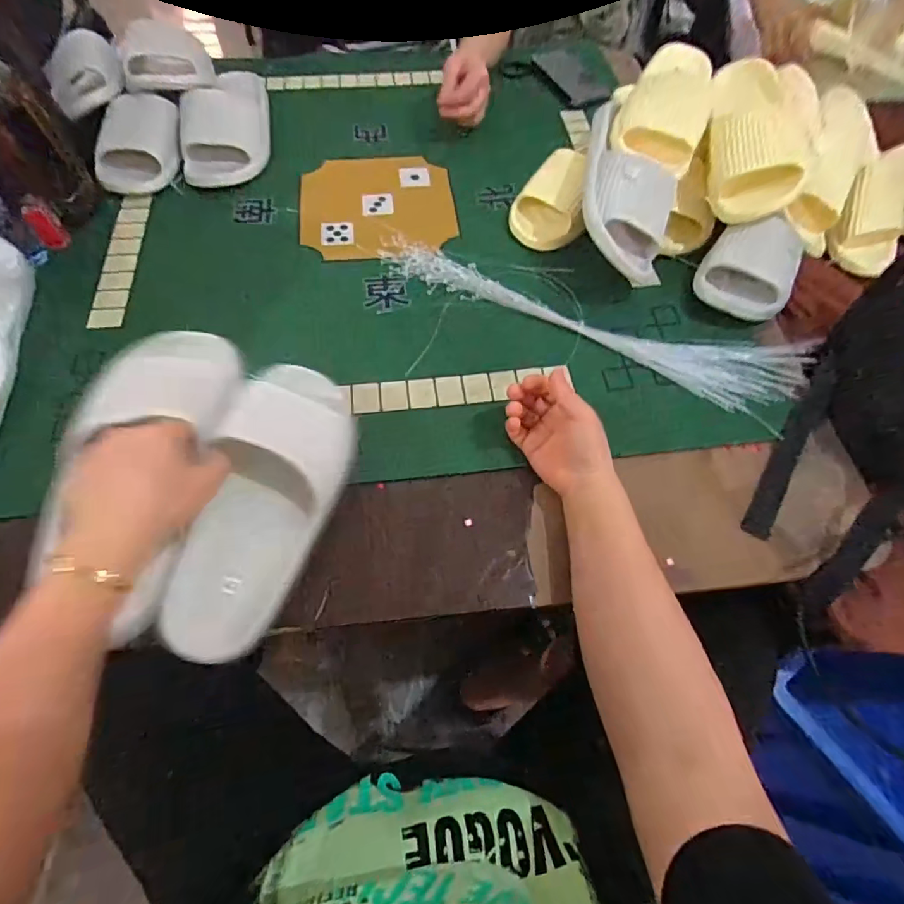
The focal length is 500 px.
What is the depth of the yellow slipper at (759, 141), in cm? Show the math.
Edge pixels: (760, 58), (759, 220)
True size across the view ~ 20.2 cm
Size in the image = sqrt((760 - 759)**2 + (220 - 58)**2) = 162 px
Depth = focal length * true size / size in the image = 500 * 20.2 / 162 = 62.3 cm
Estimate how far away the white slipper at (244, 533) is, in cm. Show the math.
Edge pixels: (308, 368), (209, 665)
True size across the view ~ 27.0 cm
Size in the image = sqrt((308 - 209)**2 + (665 - 368)**2) = 313 px
Depth = focal length * true size / size in the image = 500 * 27.0 / 313 = 43.1 cm
